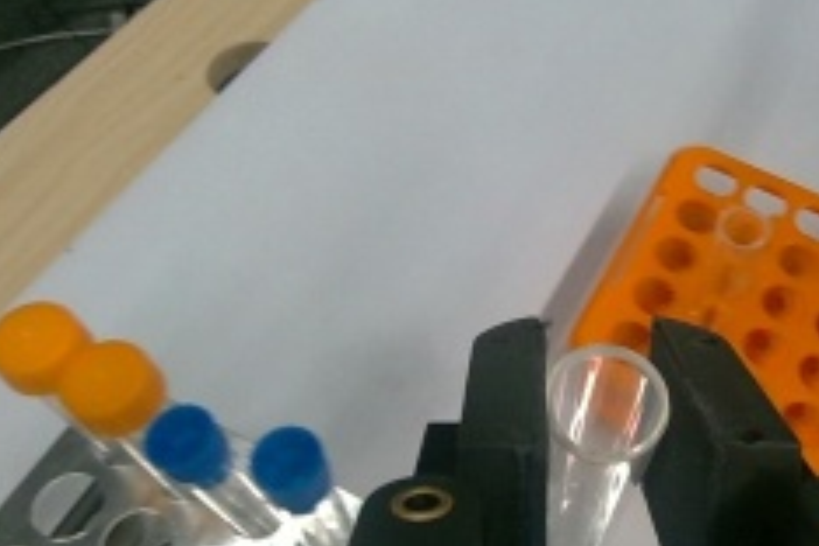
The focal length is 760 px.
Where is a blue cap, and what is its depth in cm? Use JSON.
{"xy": [292, 467], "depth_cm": 16.6}
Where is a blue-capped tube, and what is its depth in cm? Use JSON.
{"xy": [194, 449], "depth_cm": 17.1}
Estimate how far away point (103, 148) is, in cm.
39.1
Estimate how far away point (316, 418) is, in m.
0.307
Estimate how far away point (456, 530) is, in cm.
6.7
